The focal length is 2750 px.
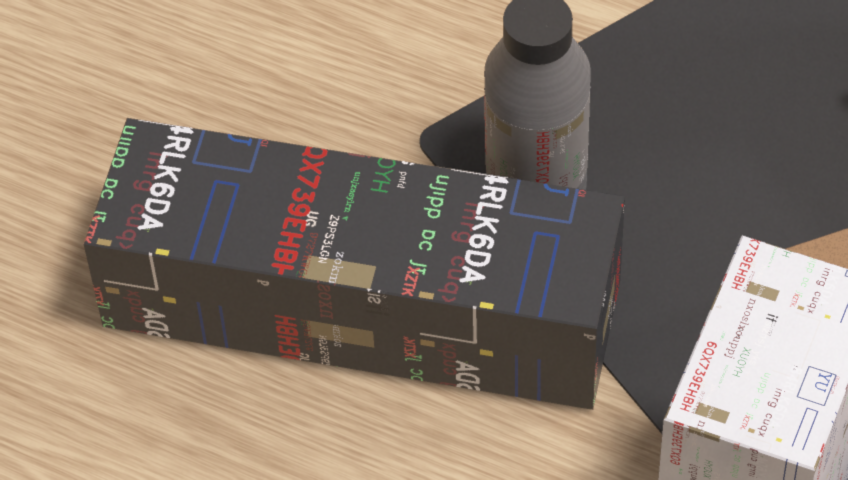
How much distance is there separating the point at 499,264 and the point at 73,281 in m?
0.21

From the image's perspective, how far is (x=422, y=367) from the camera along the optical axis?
121.3cm

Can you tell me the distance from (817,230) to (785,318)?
0.21 m

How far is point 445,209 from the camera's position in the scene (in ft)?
3.91

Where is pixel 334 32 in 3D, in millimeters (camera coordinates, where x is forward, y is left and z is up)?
(1340, 44, 101)

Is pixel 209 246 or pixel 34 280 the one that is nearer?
pixel 209 246

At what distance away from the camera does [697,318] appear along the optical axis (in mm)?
1238

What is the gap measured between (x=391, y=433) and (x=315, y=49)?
21.9 cm

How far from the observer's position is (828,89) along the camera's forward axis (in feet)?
4.29

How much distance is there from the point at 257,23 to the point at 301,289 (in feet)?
0.69

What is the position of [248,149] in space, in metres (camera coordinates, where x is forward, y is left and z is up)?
(1.214, 0.077, 0.040)

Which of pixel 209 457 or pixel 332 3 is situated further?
pixel 332 3

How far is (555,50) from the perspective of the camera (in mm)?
1181

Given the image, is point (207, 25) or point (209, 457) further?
point (207, 25)

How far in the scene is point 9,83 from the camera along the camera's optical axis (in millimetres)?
1328

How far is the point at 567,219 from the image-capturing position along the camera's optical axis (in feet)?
3.90

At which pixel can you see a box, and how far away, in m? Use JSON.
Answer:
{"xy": [357, 261], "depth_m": 1.179}

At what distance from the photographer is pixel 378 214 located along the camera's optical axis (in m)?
1.19
